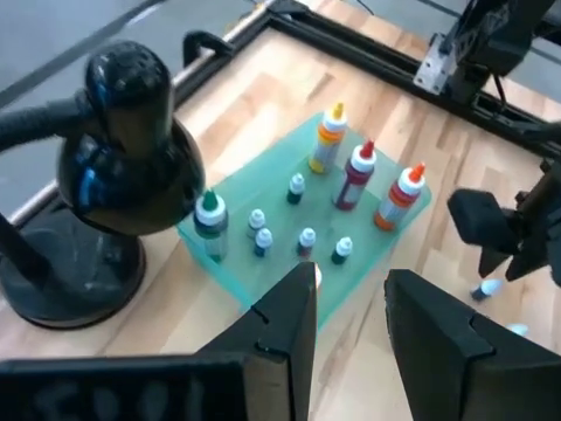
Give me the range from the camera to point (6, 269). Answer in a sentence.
Looking through the camera, point (6, 269) is about 15 inches away.
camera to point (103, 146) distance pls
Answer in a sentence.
The distance from the camera to point (103, 146) comes out to 12 inches.
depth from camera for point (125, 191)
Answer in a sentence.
The estimated depth of point (125, 191) from the camera is 13 inches.
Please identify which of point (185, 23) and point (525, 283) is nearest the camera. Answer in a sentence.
Of point (185, 23) and point (525, 283), the lower depth value goes to point (525, 283).
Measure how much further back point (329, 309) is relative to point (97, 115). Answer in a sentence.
How much farther point (329, 309) is than point (97, 115) from the camera: 6 inches.
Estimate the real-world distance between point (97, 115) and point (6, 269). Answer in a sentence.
From point (97, 115) to point (6, 269) it is 9 inches.
